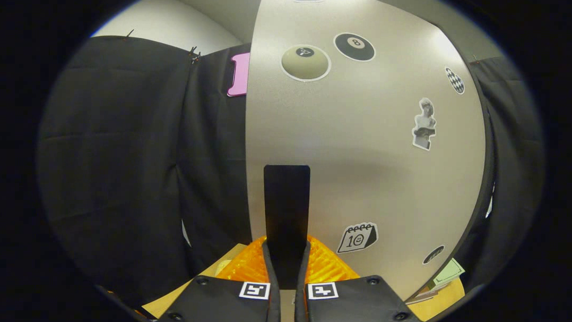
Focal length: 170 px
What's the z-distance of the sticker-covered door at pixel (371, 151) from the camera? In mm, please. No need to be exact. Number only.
138
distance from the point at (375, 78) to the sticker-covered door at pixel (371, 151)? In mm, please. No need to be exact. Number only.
81
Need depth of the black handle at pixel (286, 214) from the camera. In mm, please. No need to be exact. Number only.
105
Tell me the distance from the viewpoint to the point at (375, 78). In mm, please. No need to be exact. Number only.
129
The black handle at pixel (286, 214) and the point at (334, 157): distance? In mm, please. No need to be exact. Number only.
69
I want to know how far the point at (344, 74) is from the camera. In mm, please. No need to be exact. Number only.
131
